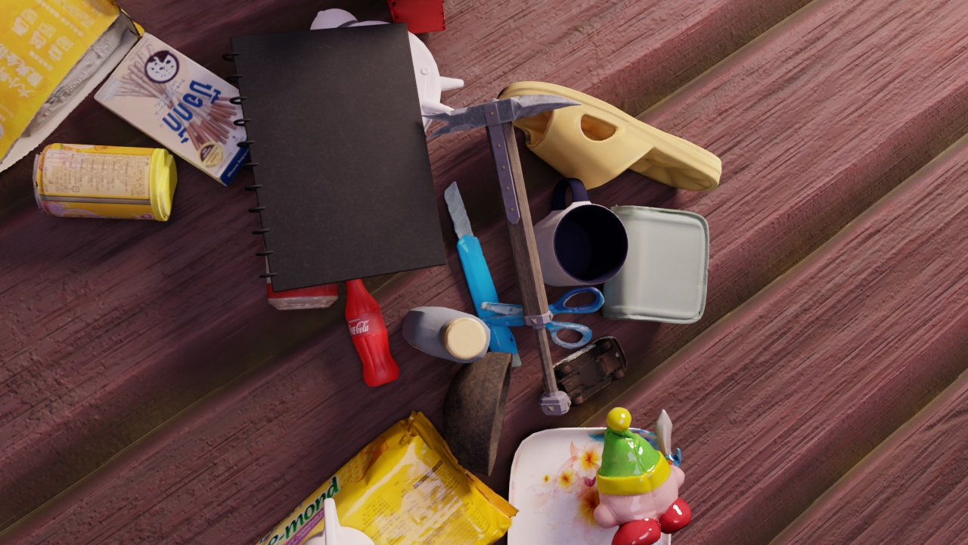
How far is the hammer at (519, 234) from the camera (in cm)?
66.3
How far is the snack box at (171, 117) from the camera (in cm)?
65.4
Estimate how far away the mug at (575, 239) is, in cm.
72.0
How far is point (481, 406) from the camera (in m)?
0.658
